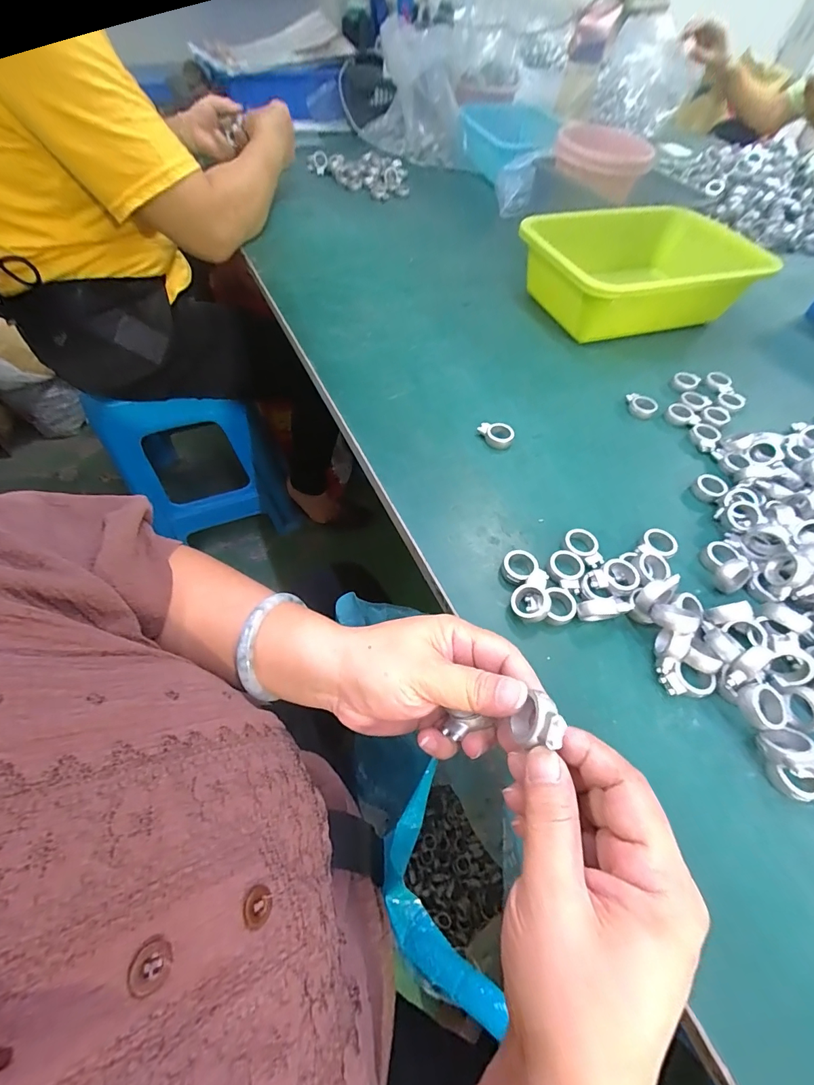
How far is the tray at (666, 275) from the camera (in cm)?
52.2
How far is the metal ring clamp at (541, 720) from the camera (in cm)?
19.1
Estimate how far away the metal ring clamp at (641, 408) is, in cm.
43.3
